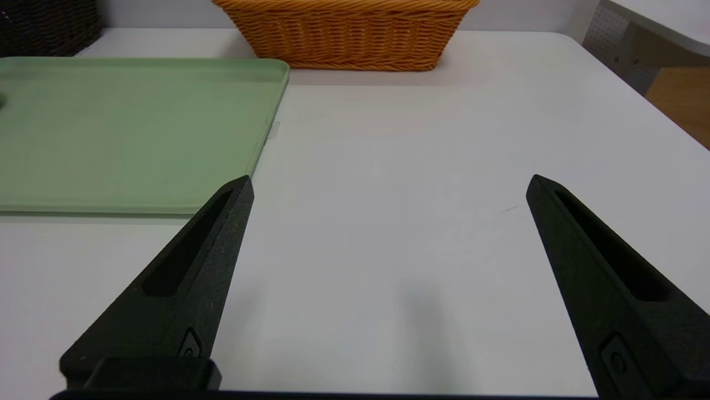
Query: Say the depth of pixel x=473, y=263. Reply in plain English.
Result: Pixel x=473, y=263 is at a depth of 232mm.
Query: Between the orange basket near x=344, y=33 and pixel x=182, y=352, what's closest to the camera? Reply in plain English.
Result: Looking at the orange basket near x=344, y=33 and pixel x=182, y=352, what sits nearer the lens is pixel x=182, y=352.
Query: So how far away from us is pixel x=54, y=380 in this picture? Reply in plain English.
Result: The camera sees pixel x=54, y=380 at a depth of 176mm.
Query: How far apart, point to point, are pixel x=359, y=31 and the orange basket near x=344, y=33? Reply in plain English.
Result: Between pixel x=359, y=31 and the orange basket near x=344, y=33, the distance is 18mm.
Query: Which one is more distant from the lens: pixel x=574, y=267 or pixel x=434, y=209? Reply in plain English.
Result: Given pixel x=574, y=267 and pixel x=434, y=209, the farther one from the lens is pixel x=434, y=209.
